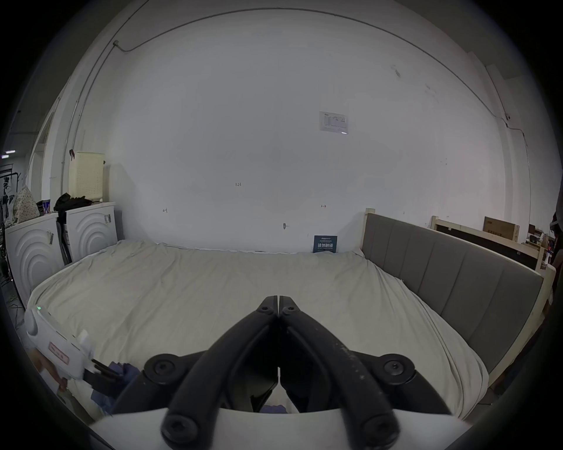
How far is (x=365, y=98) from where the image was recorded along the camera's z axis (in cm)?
99.1

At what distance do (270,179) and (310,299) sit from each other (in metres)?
0.825

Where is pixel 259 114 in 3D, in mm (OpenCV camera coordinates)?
(-157, -801, 1027)

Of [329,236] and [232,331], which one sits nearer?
[232,331]

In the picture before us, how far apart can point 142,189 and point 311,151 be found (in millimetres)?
1444

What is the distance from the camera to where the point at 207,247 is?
1203 mm

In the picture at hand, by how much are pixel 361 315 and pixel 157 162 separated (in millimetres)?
1662

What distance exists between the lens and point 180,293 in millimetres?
549

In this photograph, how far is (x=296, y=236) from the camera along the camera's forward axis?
47.19 inches

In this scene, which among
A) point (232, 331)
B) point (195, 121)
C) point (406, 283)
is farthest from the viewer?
point (195, 121)

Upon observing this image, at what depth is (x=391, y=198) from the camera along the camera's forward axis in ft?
3.787

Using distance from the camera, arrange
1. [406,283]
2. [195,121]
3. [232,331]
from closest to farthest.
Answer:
[232,331] < [406,283] < [195,121]

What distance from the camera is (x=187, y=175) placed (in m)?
1.101

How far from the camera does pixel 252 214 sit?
116.5 centimetres

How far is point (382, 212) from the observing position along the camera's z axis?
1175mm

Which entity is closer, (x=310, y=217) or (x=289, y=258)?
(x=289, y=258)

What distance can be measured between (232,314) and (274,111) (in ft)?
4.091

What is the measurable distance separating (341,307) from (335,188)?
84.5cm

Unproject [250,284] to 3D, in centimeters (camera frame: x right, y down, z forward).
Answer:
(-13.7, 25.8, 69.7)

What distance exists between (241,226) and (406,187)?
1.394 metres

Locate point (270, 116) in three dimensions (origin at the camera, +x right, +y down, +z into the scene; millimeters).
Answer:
(-83, -784, 1032)

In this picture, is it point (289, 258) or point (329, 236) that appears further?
point (329, 236)

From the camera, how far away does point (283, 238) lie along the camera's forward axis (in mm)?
1199
